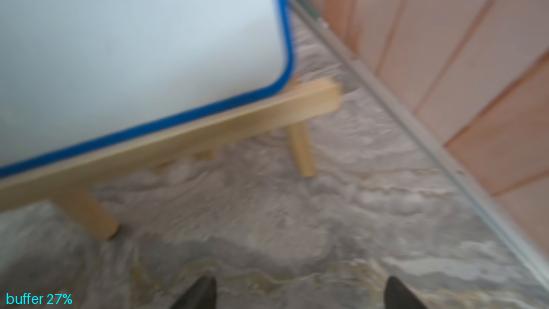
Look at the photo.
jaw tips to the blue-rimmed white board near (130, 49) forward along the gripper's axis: 56 millimeters.
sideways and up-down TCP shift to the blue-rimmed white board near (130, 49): 83 millimeters to the left and 84 millimeters up.
